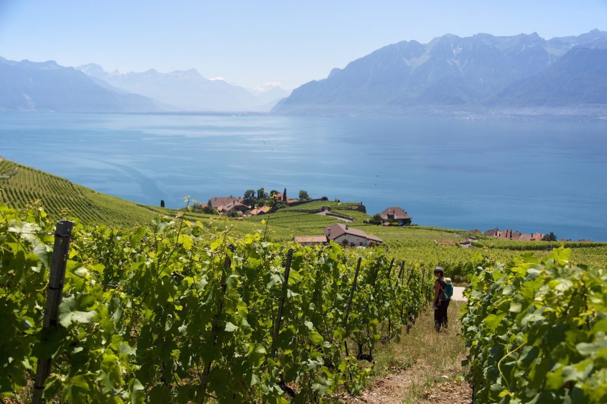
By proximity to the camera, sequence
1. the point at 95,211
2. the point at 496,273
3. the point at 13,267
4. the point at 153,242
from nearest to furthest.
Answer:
1. the point at 13,267
2. the point at 496,273
3. the point at 153,242
4. the point at 95,211

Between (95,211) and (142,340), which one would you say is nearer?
(142,340)

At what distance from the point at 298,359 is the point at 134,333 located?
2855mm

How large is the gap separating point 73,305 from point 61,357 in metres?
0.71

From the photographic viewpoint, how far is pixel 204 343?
131 inches

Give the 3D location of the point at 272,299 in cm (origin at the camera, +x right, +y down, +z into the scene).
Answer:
(-34, 107, 474)

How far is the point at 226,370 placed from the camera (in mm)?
3336

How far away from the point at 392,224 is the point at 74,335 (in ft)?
244

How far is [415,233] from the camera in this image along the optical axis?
6359 centimetres

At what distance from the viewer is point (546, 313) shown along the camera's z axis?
220 centimetres

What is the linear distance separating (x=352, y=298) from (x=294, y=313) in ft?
7.21

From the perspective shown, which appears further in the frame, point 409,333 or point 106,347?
point 409,333

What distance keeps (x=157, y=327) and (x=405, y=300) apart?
729cm

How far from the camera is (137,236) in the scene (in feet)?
11.1

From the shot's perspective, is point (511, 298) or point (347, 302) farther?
point (347, 302)

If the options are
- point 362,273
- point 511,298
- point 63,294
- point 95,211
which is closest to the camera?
point 63,294

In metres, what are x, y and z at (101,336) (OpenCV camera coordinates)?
(-1.12, 0.74, 2.39)

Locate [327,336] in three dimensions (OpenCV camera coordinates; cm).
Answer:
(35, 195, 625)

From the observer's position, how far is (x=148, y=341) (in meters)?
3.39

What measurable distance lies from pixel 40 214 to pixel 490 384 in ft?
15.7

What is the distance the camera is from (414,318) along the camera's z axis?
11.4 m

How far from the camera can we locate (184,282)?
11.1ft

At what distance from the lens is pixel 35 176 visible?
70.6 m
